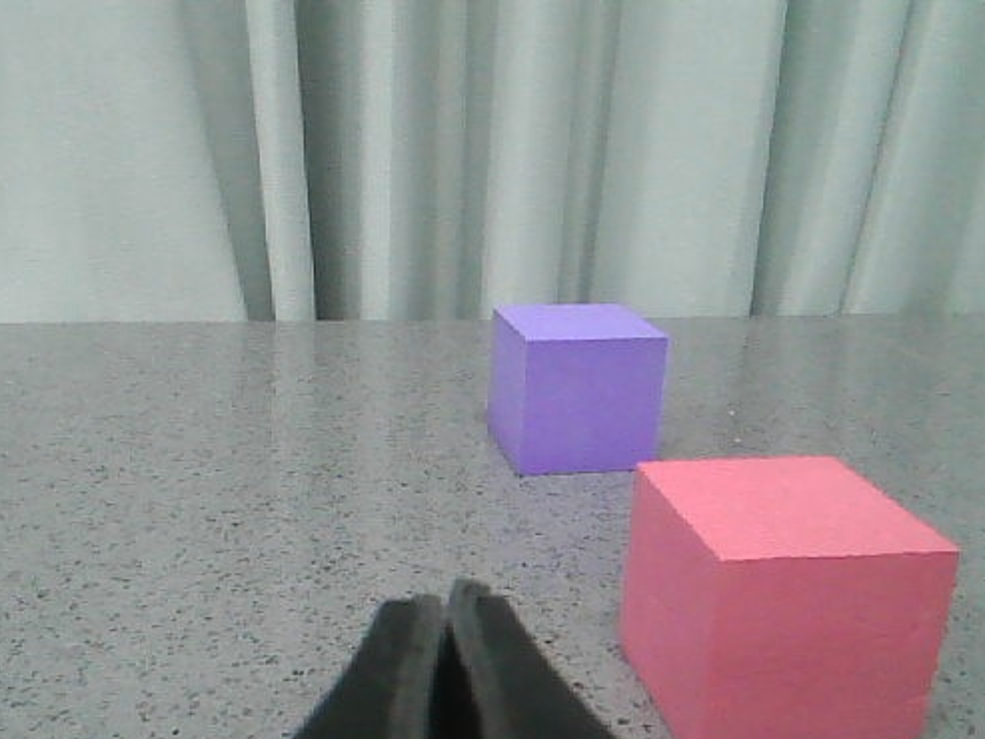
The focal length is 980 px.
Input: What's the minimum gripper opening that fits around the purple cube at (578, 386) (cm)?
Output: Something like 7.8 cm.
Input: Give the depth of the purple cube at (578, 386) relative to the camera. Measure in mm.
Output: Its depth is about 402 mm.
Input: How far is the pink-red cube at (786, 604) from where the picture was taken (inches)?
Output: That's 9.0 in.
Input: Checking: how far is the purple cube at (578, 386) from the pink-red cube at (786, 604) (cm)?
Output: It comes to 18.4 cm.
